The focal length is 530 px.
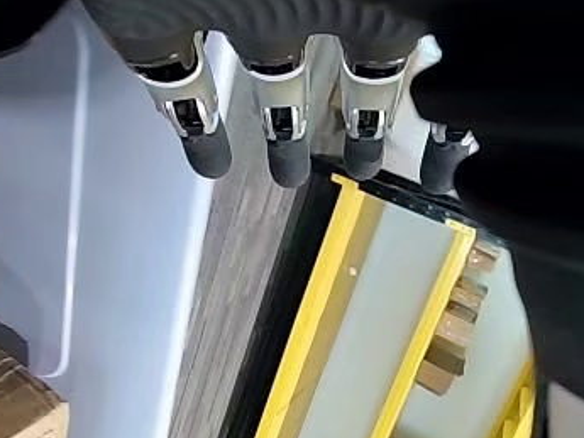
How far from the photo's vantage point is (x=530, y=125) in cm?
5.7

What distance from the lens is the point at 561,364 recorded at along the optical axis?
0.063m

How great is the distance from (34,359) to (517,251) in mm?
357

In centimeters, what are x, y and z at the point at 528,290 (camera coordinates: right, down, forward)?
(3.0, 0.9, 6.5)

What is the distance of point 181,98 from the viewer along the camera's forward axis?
0.143m

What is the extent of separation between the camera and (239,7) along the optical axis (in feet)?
0.315

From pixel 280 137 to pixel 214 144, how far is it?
0.073 ft

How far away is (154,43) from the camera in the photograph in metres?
0.110

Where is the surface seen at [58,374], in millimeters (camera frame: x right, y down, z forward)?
(-155, 104, 349)

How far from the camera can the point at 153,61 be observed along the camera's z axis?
121 mm

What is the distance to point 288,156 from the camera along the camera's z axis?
0.185 meters

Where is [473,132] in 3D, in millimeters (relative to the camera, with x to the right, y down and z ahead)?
(22, -10, 66)

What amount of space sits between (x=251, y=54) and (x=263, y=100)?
0.042 meters

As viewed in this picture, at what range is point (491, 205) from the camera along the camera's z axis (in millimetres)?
64

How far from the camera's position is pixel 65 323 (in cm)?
33.7
